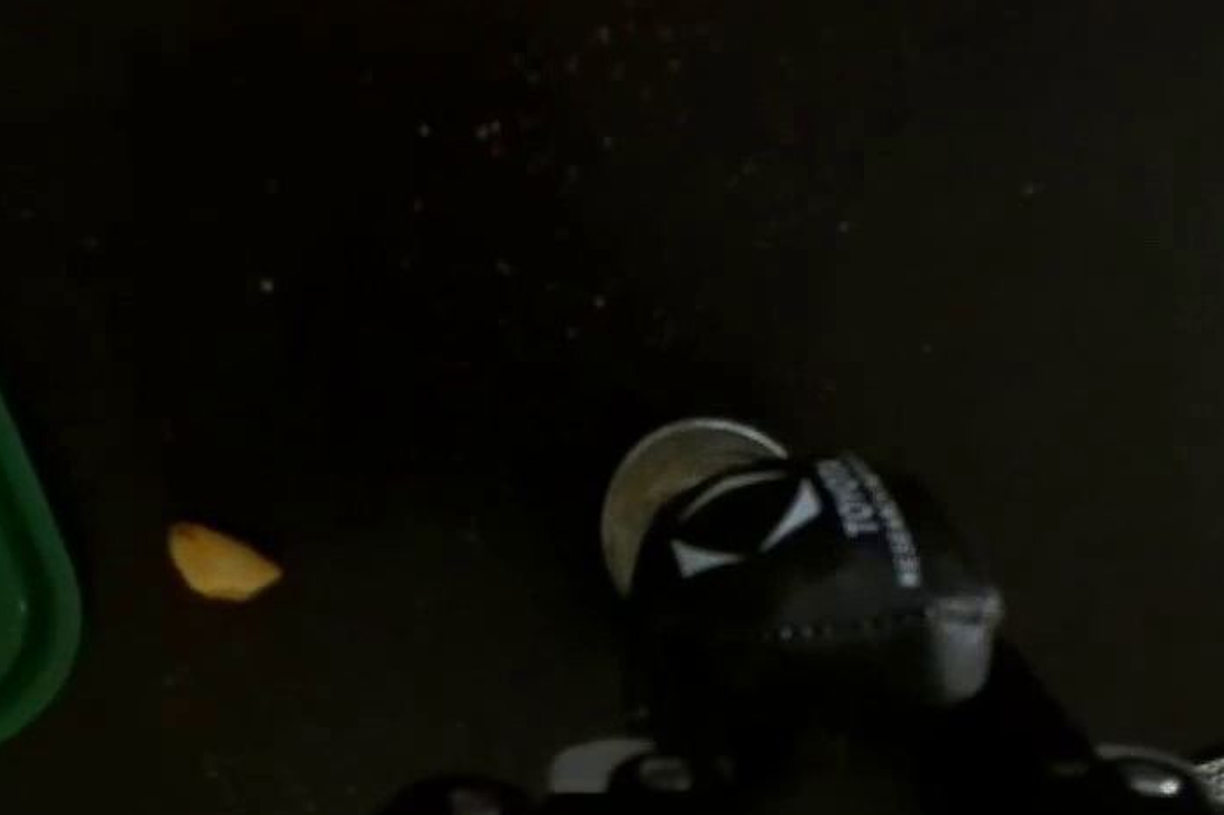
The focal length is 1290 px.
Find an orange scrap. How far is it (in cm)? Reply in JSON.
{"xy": [225, 562], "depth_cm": 18.5}
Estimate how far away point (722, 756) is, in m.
0.136
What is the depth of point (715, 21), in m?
0.179
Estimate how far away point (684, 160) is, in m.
0.184
